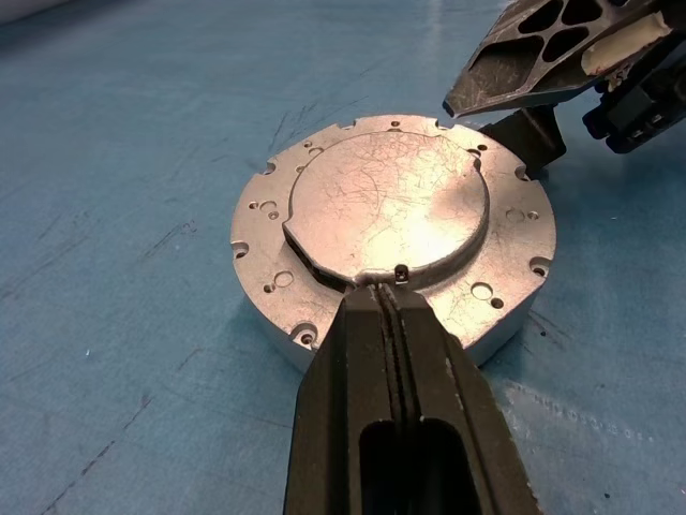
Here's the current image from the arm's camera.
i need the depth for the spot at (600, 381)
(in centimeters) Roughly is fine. 12 centimeters
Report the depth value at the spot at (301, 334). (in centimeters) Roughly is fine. 11 centimeters
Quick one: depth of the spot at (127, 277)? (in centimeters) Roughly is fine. 17 centimeters
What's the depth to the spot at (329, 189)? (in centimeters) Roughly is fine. 13 centimeters
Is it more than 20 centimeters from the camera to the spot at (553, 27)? nope
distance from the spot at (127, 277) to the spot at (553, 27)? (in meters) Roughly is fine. 0.17 meters
